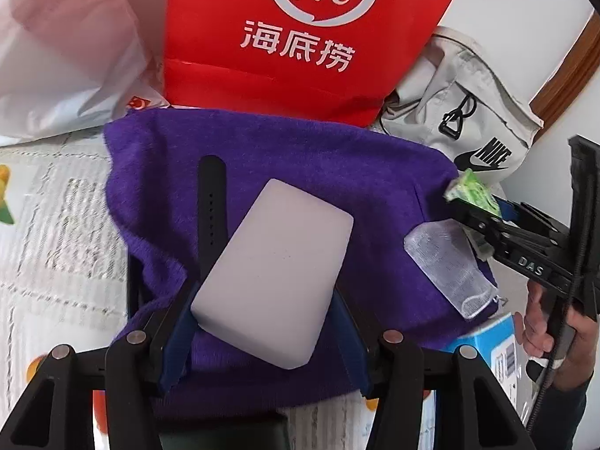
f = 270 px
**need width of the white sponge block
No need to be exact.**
approx. 5 centimeters

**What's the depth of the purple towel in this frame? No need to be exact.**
approx. 27 centimeters

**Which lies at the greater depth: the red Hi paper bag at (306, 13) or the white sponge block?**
the red Hi paper bag

